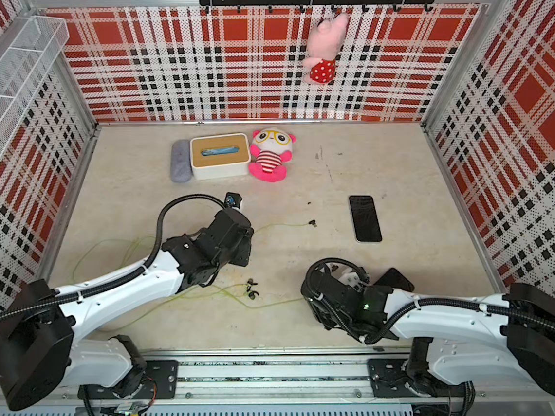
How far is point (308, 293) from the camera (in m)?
0.656
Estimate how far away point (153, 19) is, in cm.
97.9
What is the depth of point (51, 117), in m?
1.054
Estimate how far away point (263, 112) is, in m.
1.277
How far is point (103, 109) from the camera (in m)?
1.225
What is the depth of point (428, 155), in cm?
114.7
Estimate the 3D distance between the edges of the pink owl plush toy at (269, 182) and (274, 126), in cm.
18.0
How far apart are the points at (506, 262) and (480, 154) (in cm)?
29.4
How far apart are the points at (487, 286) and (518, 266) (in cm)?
8.9
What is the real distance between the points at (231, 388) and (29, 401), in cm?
43.6
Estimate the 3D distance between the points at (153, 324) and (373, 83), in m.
0.958
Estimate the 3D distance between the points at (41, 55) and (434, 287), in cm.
108.0
